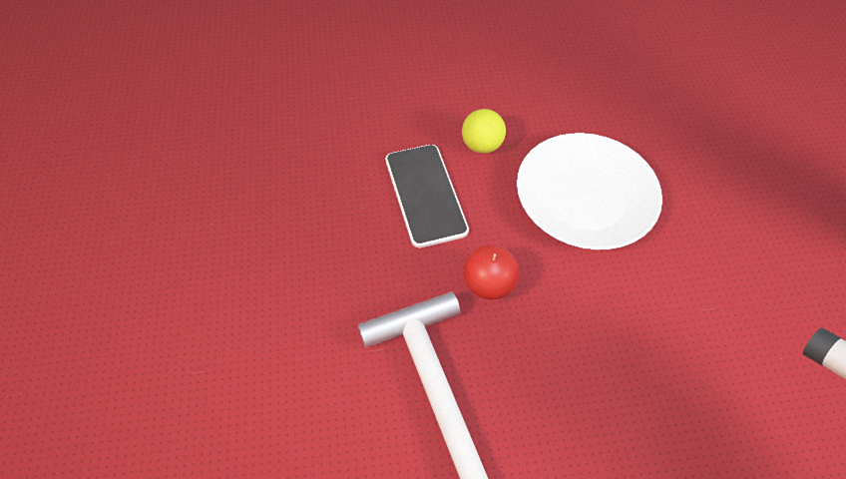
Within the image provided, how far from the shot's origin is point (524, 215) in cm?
75.7

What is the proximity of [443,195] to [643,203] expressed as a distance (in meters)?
0.25

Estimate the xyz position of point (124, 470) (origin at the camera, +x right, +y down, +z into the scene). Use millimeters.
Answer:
(-293, 227, 597)

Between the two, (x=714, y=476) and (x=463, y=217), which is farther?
(x=463, y=217)

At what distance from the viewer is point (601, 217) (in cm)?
75.1

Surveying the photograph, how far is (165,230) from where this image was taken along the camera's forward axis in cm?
74.3

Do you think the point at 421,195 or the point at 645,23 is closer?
the point at 421,195

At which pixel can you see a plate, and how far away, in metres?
[590,191], 0.772 metres

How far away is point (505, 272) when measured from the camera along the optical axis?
25.77 inches

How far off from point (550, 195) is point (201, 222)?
0.44 meters

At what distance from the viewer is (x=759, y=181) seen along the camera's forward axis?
0.79m

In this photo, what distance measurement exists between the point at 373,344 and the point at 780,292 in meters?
0.47

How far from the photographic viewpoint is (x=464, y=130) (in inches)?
30.68

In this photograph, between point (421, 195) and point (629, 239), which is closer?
point (629, 239)

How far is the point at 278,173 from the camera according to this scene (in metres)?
0.79

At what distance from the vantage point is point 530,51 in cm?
91.2

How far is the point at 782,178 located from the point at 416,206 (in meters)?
0.48

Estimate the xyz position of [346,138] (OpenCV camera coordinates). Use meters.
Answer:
(-0.103, -0.137, 0.821)

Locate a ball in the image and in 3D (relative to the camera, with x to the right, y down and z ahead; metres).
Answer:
(483, 131), at (0.076, -0.136, 0.763)
